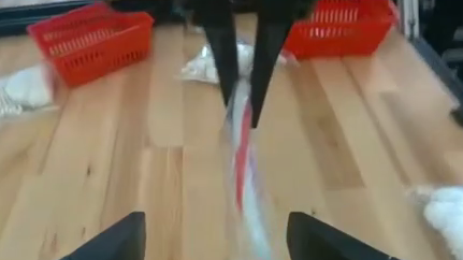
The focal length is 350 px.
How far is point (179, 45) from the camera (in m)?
0.531
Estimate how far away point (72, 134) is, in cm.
42.0
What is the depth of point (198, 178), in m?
0.358
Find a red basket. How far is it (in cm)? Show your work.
Position in the image: (89, 55)
Edge pixels: (46, 58), (153, 20)
Size in pixels = √((153 - 46)² + (58 - 20)²) = 114 px
True size ≈ 15.0 cm
Depth = focal length · true size / size in pixels = 350 · 15.0 / 114 = 46.1 cm
